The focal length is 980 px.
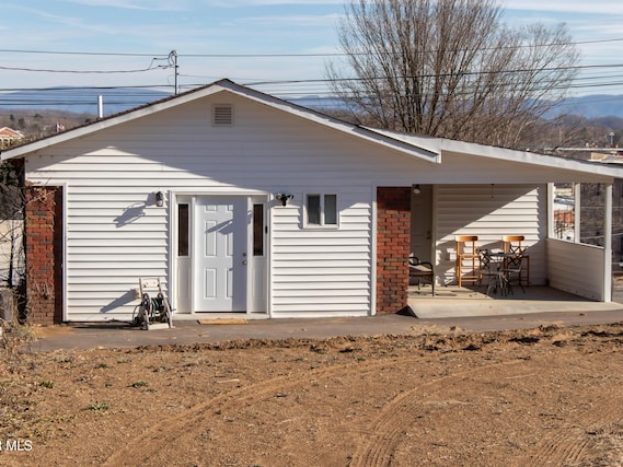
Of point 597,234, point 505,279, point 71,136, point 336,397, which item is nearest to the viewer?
point 336,397

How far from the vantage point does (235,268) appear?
17.2 m

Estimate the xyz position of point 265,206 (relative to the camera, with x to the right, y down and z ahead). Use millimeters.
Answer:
(-810, -482, 17201)

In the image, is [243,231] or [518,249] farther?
[518,249]

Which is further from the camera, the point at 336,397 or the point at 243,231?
the point at 243,231

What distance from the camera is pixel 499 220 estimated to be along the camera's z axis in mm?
21210

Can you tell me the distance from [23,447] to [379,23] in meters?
29.6

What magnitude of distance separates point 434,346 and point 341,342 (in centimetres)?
144

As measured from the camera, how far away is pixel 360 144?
56.6 feet

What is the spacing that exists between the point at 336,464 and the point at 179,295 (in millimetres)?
9728

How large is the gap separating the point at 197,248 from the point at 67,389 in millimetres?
6887

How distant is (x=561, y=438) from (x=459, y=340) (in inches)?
227

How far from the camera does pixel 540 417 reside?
924 centimetres

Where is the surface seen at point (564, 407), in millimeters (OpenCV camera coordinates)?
(2505, 1724, 9630)

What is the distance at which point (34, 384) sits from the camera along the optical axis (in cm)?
1054

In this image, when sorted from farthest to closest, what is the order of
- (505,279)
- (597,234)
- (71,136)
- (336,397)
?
(597,234), (505,279), (71,136), (336,397)

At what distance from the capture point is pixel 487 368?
38.0 feet

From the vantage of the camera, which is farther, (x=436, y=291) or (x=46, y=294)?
(x=436, y=291)

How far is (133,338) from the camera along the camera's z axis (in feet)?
51.0

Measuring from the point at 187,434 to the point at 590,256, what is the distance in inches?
494

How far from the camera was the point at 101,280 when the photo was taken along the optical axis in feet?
55.6

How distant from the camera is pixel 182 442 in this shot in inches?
332

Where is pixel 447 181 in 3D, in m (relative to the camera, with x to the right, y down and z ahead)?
(2.47, -0.96, 17.72)
